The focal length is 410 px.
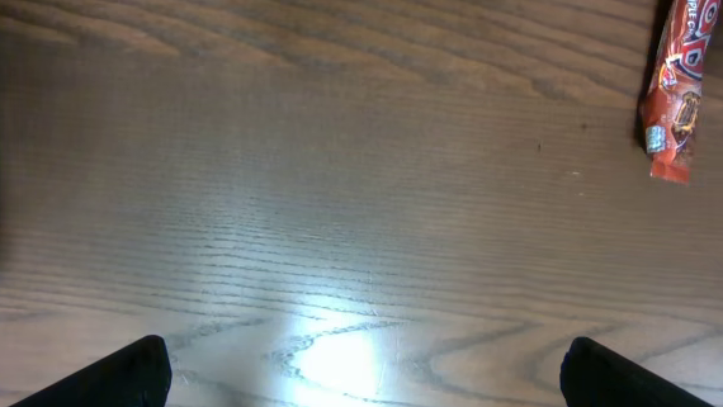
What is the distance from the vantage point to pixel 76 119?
0.866ft

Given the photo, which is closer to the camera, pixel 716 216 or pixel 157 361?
pixel 157 361

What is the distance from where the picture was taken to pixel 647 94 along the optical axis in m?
0.309

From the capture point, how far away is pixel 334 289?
31.1cm

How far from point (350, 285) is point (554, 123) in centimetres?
19.5

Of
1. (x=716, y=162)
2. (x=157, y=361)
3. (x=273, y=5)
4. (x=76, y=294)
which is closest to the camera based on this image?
(x=157, y=361)

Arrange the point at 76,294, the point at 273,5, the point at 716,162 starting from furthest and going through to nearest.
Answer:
the point at 716,162
the point at 76,294
the point at 273,5

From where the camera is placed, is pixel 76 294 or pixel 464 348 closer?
pixel 76 294

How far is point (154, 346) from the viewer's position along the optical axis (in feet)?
0.293

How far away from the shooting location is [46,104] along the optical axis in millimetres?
260

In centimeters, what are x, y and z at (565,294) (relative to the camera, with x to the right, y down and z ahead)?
(16.9, 7.6, 33.7)

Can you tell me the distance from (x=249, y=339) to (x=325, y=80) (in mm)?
198

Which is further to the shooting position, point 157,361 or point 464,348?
point 464,348

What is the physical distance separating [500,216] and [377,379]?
0.538 feet

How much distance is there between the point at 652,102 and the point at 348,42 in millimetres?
225

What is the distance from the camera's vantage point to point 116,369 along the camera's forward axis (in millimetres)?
76

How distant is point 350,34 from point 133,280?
0.227 meters

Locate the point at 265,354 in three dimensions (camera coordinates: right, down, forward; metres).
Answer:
(-0.074, 0.116, 0.314)

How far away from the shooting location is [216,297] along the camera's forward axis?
0.300 m

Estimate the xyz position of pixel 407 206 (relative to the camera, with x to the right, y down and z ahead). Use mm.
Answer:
(34, 2, 304)

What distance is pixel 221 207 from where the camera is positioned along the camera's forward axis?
0.287m

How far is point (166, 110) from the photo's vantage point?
27.0 centimetres

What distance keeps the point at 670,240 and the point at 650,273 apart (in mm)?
32
